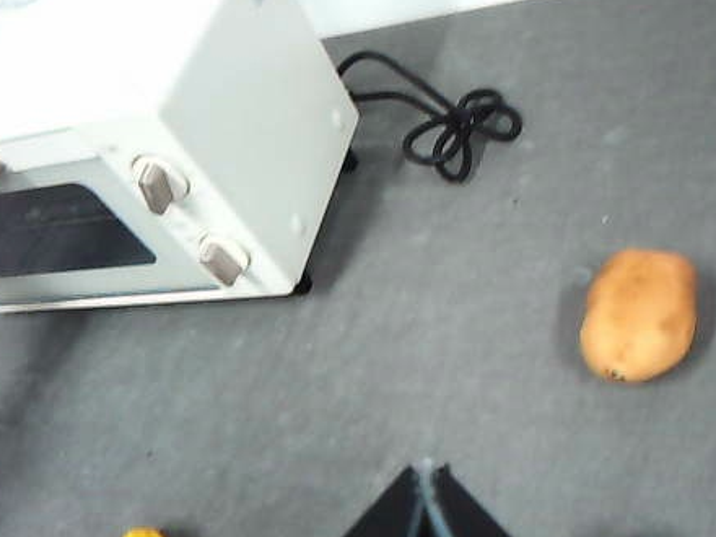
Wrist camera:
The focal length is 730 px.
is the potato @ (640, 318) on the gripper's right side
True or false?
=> True.
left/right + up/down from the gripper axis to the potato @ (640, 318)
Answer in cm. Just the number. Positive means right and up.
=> (12.0, -6.6)
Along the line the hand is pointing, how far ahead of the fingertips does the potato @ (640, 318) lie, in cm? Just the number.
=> 27.8
